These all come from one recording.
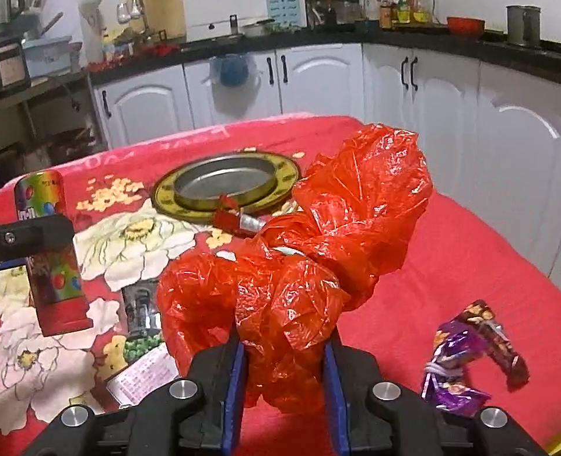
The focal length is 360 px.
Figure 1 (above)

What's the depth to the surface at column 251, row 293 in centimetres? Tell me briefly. Close to 10.6 centimeters.
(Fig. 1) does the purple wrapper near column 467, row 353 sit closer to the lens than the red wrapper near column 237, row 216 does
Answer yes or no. Yes.
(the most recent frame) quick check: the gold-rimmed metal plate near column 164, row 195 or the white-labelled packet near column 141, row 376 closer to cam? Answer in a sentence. It looks like the white-labelled packet is nearer.
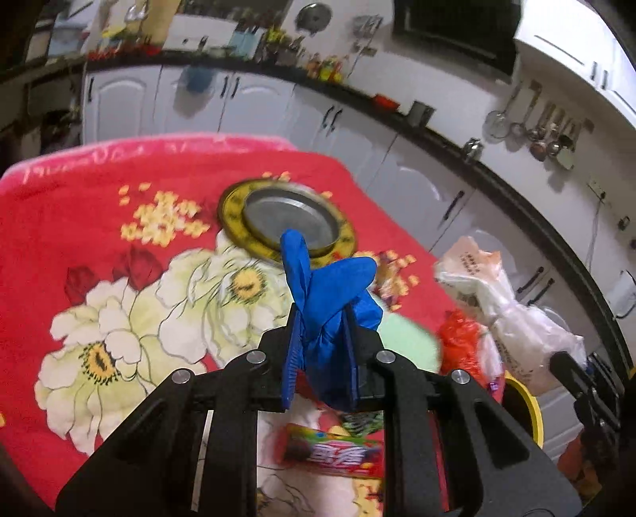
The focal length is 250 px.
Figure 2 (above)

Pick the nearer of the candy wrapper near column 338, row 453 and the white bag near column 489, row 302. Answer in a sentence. The candy wrapper is nearer the lens.
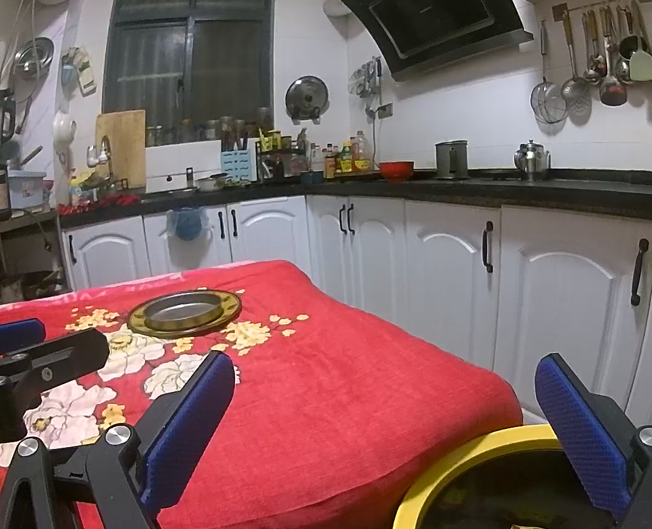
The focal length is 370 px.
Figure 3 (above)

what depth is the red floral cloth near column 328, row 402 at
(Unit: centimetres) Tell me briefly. Around 34.7 centimeters.
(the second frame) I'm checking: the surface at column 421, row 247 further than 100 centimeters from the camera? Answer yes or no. No.
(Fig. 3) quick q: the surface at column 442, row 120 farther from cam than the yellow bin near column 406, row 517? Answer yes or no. Yes.
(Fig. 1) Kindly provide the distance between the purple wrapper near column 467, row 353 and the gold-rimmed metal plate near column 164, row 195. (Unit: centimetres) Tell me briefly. 39.8 centimeters
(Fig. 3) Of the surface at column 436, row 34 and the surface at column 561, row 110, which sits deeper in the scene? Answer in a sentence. The surface at column 436, row 34 sits farther back.
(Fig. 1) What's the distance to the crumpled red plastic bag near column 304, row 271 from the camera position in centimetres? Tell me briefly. Depth: 11.2 centimeters.
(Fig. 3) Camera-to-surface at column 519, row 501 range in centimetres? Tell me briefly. Looks like 32.7 centimeters.
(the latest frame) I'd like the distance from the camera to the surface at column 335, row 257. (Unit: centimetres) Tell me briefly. Around 171.5 centimeters.
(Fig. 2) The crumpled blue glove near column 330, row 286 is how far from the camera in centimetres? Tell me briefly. 11.5 centimeters or so.
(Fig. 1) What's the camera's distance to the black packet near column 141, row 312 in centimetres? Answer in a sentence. It's 26.0 centimeters away.
